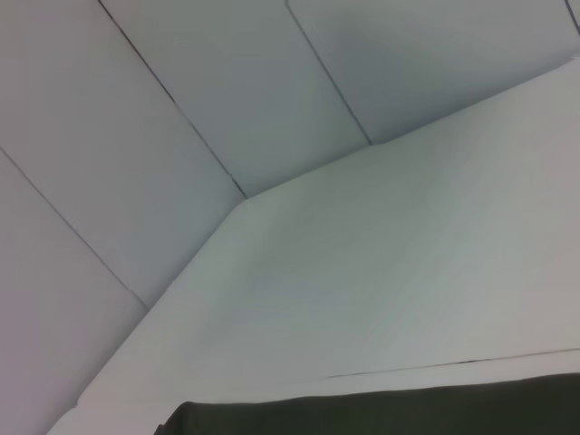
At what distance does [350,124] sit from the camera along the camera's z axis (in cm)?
103.6

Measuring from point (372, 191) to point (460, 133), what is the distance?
0.522 feet

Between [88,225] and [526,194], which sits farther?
[88,225]

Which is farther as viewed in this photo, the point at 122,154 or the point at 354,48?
the point at 122,154

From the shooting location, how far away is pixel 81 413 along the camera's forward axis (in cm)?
85.8

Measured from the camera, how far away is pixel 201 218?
1.212 meters

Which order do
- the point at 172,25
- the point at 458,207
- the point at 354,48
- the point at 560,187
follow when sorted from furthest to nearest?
the point at 172,25
the point at 354,48
the point at 458,207
the point at 560,187

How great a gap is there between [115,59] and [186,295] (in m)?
0.505

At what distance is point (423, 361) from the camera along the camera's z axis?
483 millimetres

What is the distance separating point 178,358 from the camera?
801 mm

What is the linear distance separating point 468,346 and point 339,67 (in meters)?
0.637

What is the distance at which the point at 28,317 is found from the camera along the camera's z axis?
2.996ft

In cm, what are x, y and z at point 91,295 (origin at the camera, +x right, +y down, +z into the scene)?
(-36.8, 13.8, 99.9)

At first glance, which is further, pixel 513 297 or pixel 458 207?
pixel 458 207

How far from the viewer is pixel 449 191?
27.89 inches

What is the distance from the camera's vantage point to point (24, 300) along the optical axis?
35.99 inches

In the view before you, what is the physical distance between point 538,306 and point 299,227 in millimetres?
519

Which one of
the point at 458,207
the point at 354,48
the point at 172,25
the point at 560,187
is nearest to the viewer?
the point at 560,187

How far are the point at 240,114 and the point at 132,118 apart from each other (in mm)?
219

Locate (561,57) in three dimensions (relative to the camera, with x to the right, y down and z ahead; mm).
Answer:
(389, -237, 810)

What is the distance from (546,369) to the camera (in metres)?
0.399

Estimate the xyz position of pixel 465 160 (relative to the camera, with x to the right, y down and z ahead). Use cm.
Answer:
(23.3, -8.1, 75.6)

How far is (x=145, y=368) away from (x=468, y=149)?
58.0cm
